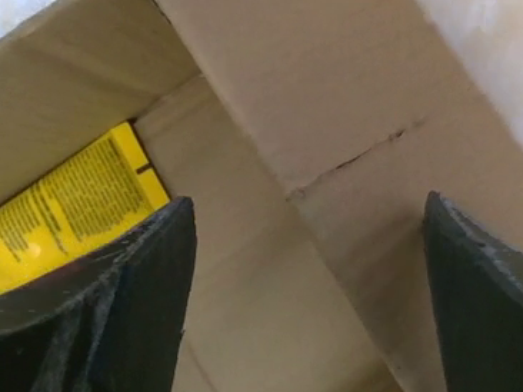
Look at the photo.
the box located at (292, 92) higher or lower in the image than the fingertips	higher
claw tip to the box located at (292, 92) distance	3.2 centimeters
